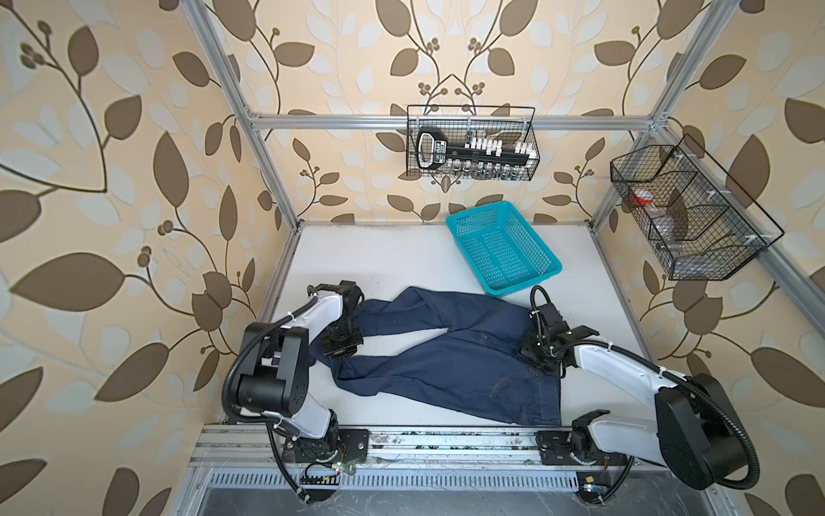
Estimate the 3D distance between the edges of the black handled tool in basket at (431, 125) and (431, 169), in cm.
11.7
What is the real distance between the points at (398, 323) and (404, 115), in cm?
60.9
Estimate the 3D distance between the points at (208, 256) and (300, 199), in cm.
44.8
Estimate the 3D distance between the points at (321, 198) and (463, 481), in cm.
98.6
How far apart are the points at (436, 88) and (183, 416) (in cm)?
102.6
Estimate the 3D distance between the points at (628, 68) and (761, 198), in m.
0.449
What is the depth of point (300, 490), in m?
0.694
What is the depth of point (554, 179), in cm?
111.2
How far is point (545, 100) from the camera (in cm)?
89.9
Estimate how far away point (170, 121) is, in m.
0.689
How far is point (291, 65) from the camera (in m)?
0.838
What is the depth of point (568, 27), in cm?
76.7
